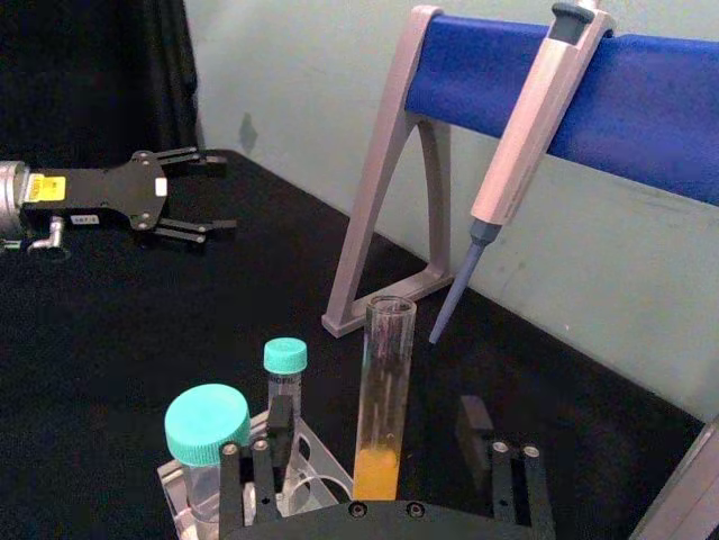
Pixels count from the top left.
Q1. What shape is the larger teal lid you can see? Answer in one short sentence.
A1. The larger teal lid is round, like a short cylinder.

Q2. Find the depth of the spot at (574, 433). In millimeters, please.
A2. About 339 mm.

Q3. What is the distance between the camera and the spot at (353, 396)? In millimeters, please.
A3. About 360 mm.

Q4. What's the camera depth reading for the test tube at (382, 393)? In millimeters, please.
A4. About 151 mm.

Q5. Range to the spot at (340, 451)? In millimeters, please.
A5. About 315 mm.

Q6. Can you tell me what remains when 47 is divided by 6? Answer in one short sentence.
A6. Dividing 47 by 6 leaves a remainder of 5.

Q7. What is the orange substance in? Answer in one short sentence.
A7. The orange substance is in the bottom of a tall clear tube.

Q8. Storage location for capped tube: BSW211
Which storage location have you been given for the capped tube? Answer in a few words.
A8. Location BSW211

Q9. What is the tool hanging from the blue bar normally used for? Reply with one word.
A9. Pipetting

